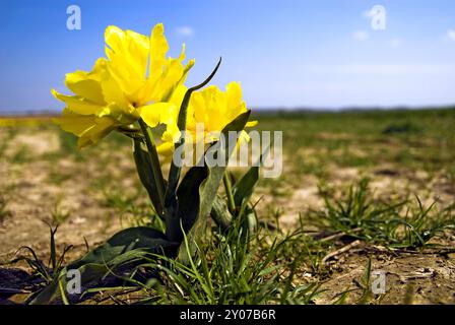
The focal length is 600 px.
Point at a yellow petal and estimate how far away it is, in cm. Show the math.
Position in the image: (157, 51)
Opposite edges: (154, 78), (159, 23)
Size in the image = sqrt((159 - 154)^2 + (78 - 23)^2) = 55 px
Real size: about 4.4 cm
Depth = focal length * real size / size in the image = 600 * 4.4 / 55 = 48.0 cm
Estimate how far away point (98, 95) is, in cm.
48.3
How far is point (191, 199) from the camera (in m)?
0.544
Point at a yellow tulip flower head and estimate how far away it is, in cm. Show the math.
Position in the image: (124, 86)
Opposite edges: (61, 127), (184, 47)
Size in the image = sqrt((184 - 61)^2 + (127 - 47)^2) = 147 px
Real size: about 11.6 cm
Depth = focal length * real size / size in the image = 600 * 11.6 / 147 = 47.3 cm
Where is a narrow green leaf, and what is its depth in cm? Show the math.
Position in the image: (146, 175)
Opposite edges: (134, 139), (161, 217)
Size in the image = sqrt((161 - 134)^2 + (217 - 139)^2) = 83 px
Real size: about 7.5 cm
Depth = focal length * real size / size in the image = 600 * 7.5 / 83 = 54.2 cm
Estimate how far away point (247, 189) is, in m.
0.609
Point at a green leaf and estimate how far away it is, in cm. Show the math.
Position in the image: (175, 168)
Opposite edges: (169, 222), (219, 58)
Size in the image = sqrt((219 - 169)^2 + (222 - 58)^2) = 171 px
Real size: about 15.0 cm
Depth = focal length * real size / size in the image = 600 * 15.0 / 171 = 52.6 cm
